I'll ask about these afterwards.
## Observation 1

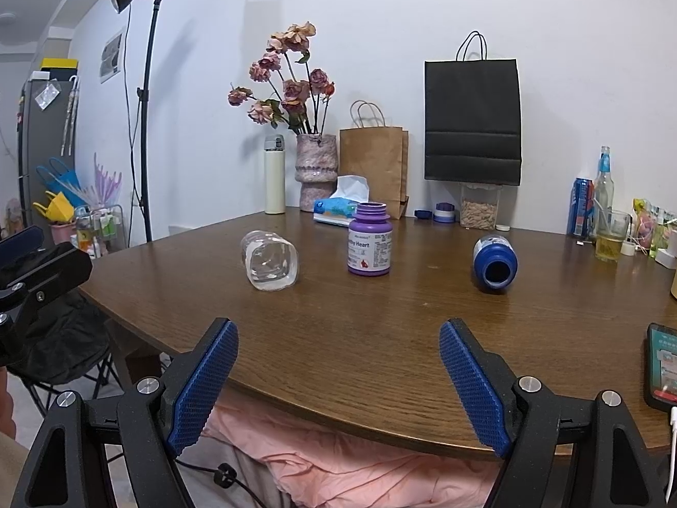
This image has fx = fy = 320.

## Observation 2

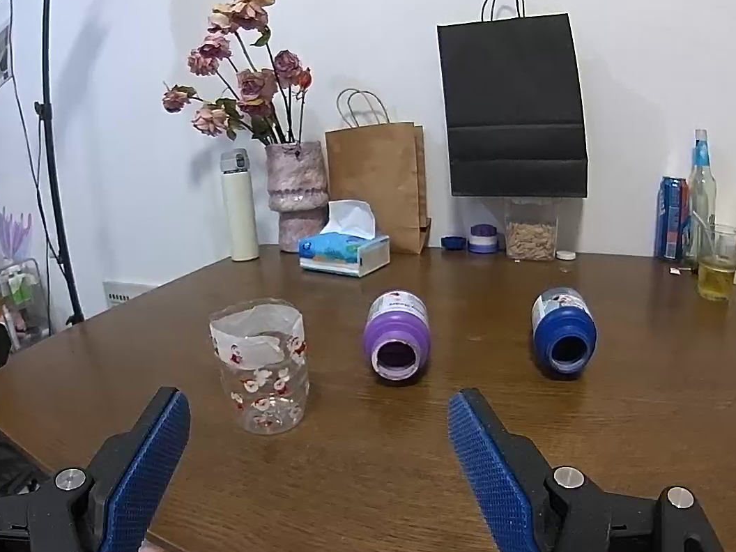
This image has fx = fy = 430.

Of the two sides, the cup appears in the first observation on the right.
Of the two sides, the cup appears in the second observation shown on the left.
